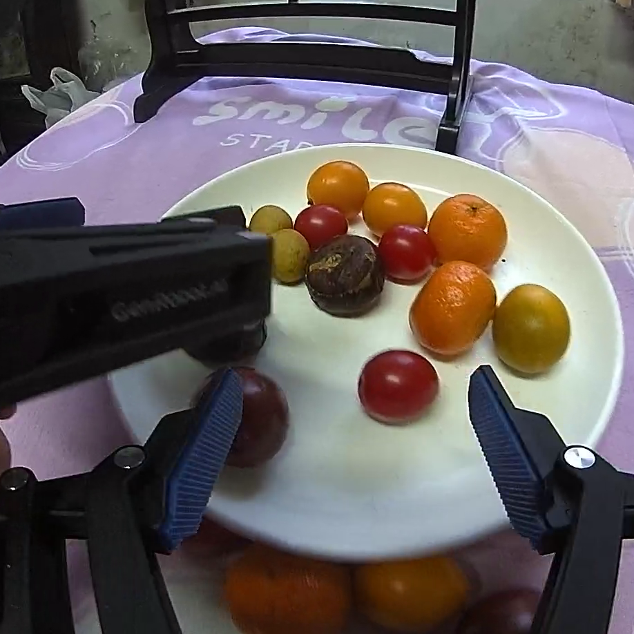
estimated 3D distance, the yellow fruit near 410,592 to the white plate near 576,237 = 7.9 inches
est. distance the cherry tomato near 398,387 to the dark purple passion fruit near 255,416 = 2.2 inches
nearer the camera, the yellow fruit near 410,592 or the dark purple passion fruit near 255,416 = The yellow fruit
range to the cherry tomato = 6.3 inches
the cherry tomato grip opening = 1.3 inches
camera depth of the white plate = 8.7 inches
